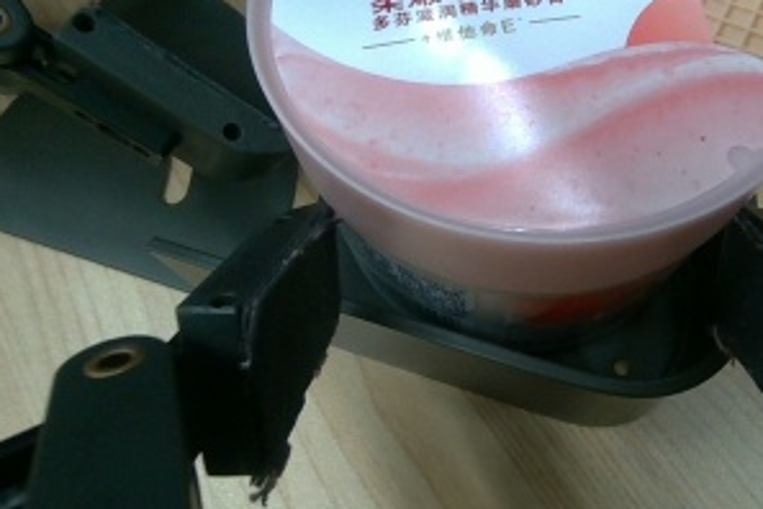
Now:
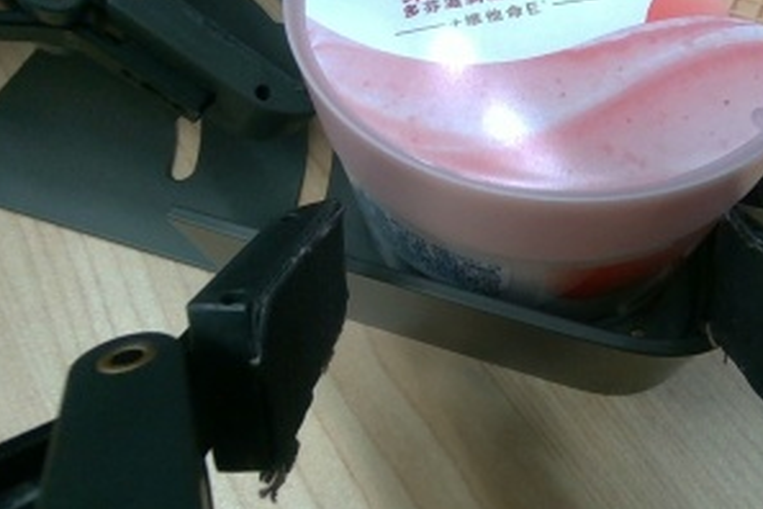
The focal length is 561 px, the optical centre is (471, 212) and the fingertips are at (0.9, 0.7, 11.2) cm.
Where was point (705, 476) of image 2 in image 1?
out of view
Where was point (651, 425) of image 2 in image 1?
[636, 457]
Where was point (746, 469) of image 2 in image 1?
[728, 500]
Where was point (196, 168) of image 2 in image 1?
[189, 191]
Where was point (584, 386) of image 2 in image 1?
[568, 417]
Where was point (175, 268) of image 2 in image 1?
[168, 295]
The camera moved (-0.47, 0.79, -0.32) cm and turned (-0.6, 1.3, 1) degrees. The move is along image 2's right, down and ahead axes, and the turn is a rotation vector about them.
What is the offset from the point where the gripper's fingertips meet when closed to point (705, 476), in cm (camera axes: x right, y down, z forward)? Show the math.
Match in image 1: out of view, so can't triangulate
Estimated depth ≈ 12.8 cm
Right of the camera = (x − centre x) × depth ÷ focal length = (705 − 471) × 12.8 ÷ 561 = 5.3 cm
Down from the camera = (y − centre y) × depth ÷ focal length = (476 − 212) × 12.8 ÷ 561 = 6.0 cm
From the fingertips = (right, down, depth) − fingertips = (5.3, 6.0, 12.8) − (0.9, 0.7, 11.2) = (4.4, 5.3, 1.6) cm
Is that point where the fingertips would close? no
